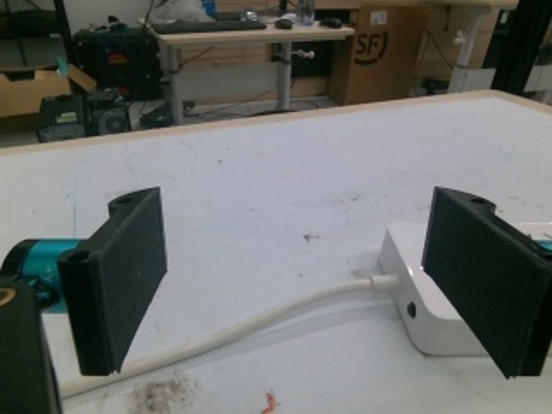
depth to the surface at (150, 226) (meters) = 0.093
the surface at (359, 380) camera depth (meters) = 0.196
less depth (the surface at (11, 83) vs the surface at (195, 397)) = surface at (195, 397)
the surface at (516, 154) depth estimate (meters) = 0.446
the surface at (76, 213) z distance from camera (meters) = 0.314
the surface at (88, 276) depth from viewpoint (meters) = 0.067
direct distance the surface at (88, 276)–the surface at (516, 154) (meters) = 0.498
